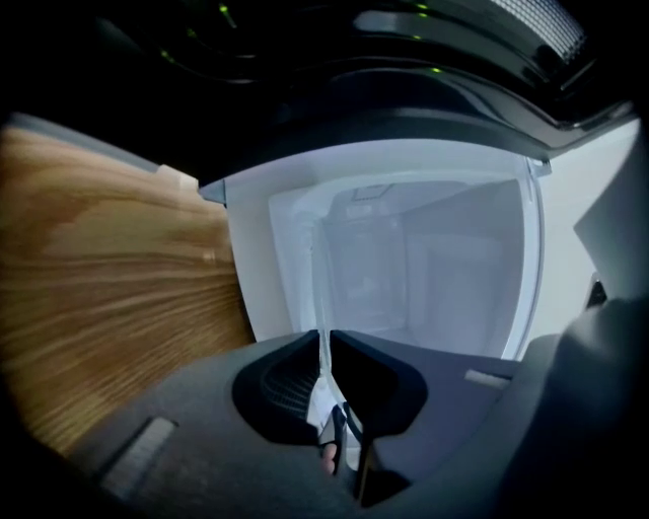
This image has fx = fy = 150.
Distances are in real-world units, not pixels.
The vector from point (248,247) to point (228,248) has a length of 4 cm.
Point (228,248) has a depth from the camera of 10 cm.
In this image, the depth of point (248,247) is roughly 8 cm.
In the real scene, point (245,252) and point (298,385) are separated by 9 cm, point to point.
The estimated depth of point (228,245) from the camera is 10 cm.
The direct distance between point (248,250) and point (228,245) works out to 4 cm.
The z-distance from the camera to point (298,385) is 8 cm.
